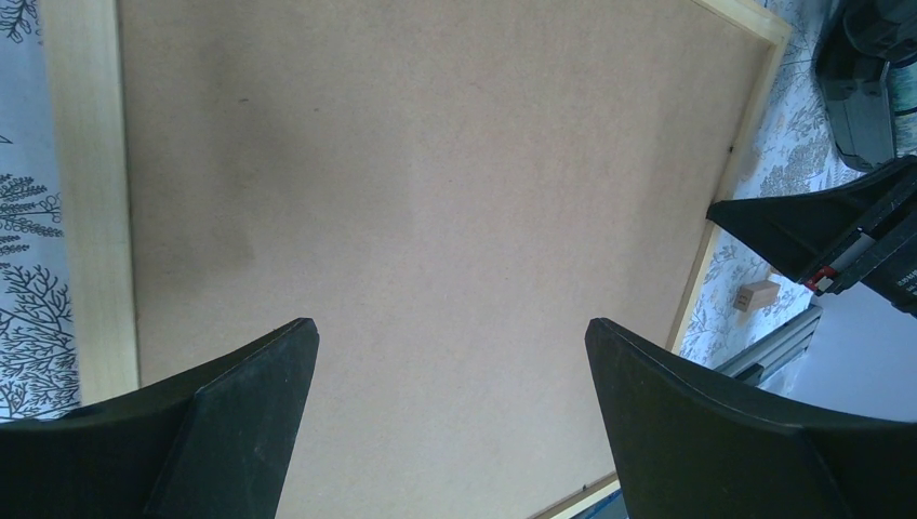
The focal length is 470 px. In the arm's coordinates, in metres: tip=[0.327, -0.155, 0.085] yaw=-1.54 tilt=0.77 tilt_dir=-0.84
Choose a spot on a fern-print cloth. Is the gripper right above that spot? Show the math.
Fern-print cloth: pixel (39, 383)
Where the gripper would land: (357, 254)
Error right in the picture ≈ -0.113 m
Error up in the picture ≈ -0.020 m
Picture right, in the arm's axes = (cos(yaw), sin(yaw)) = (cos(-1.54), sin(-1.54)) = (0.031, -1.000)
Picture up, in the arm's axes = (-sin(yaw), cos(yaw)) = (1.000, 0.031)
Move = error right * picture right + error up * picture up = -0.113 * (0.031, -1.000) + (-0.020) * (1.000, 0.031) = (-0.024, 0.112) m
Target = tip + move = (0.327, -0.155) + (-0.024, 0.112) = (0.303, -0.043) m
Distance to move = sqrt((-0.024)^2 + 0.112^2) = 0.115 m
Lined up (within 0.02 m)? 0.115 >= 0.02, so no
